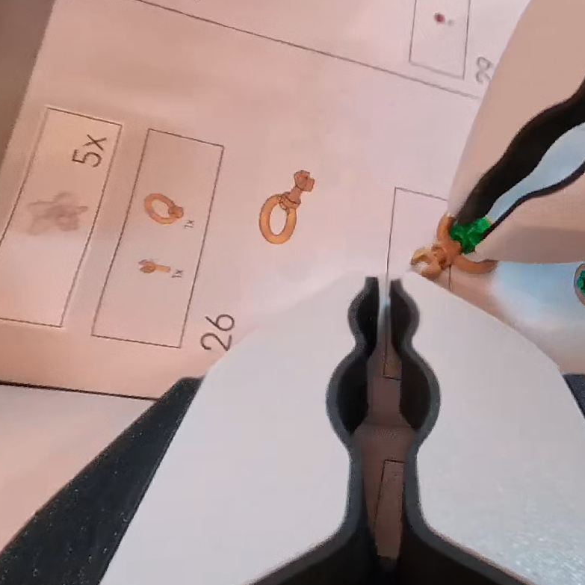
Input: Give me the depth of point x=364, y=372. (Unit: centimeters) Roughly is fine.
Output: Roughly 10 centimeters from the viewpoint.
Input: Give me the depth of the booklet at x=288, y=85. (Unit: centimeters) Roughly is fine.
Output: Roughly 17 centimeters from the viewpoint.
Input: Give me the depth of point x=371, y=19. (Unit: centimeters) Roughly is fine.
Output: Roughly 18 centimeters from the viewpoint.
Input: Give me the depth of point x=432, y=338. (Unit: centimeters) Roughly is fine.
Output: Roughly 10 centimeters from the viewpoint.
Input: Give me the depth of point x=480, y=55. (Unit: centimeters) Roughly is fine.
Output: Roughly 18 centimeters from the viewpoint.
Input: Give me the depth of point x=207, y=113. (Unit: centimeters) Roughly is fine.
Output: Roughly 16 centimeters from the viewpoint.
